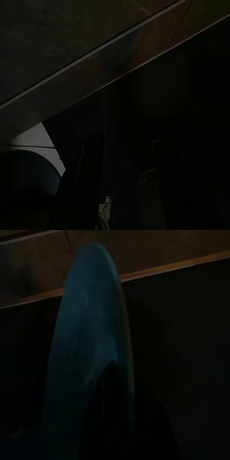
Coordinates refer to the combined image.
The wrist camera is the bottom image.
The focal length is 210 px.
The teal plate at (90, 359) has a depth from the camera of 149 millimetres.
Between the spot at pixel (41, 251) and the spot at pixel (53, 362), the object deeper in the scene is the spot at pixel (41, 251).
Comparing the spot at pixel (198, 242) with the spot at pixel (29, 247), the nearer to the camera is the spot at pixel (29, 247).
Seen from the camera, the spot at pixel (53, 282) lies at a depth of 533 millimetres.
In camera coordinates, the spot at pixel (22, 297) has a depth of 584 millimetres.
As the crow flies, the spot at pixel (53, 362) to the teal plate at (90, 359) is 81 millimetres.
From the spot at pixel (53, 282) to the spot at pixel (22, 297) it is 123 millimetres.
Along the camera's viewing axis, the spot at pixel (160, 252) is 516 millimetres out.
